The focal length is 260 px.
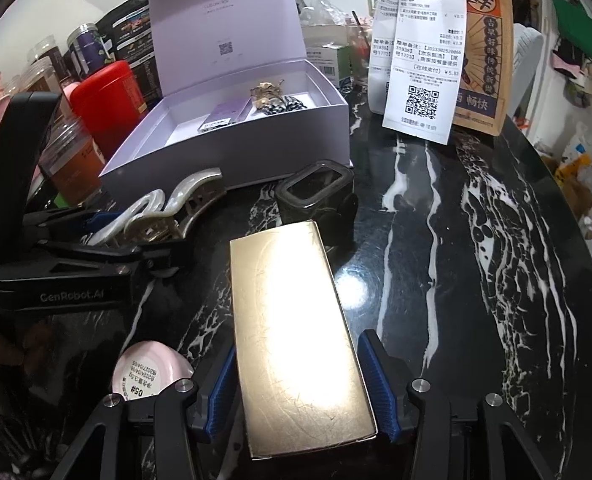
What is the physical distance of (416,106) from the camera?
0.219 meters

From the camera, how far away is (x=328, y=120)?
0.180 metres

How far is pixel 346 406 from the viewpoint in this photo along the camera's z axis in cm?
7.1

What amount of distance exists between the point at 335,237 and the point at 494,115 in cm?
25.7

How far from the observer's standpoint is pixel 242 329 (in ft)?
0.313

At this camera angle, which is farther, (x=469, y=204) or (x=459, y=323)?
(x=469, y=204)

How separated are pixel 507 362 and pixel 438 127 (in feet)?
0.704

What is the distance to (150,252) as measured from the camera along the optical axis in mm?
133

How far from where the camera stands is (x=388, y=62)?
0.222 meters

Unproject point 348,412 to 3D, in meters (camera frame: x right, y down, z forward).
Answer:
(0.017, 0.055, 0.069)

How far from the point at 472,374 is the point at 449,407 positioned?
6.4cm

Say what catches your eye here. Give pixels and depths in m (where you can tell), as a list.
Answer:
- pink round compact (152, 370): 0.103 m
- lilac box (240, 156): 0.194 m
- dark square cup (316, 193)
- gold rectangular box (295, 337): 0.090 m

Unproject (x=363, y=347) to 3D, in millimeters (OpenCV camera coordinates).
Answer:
(28, 45, 100)

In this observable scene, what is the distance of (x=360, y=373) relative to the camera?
7.8 centimetres

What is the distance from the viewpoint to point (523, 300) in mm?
114

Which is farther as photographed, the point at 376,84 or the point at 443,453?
the point at 376,84

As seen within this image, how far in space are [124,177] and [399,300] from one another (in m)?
0.233

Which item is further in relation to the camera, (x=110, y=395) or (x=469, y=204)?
(x=469, y=204)
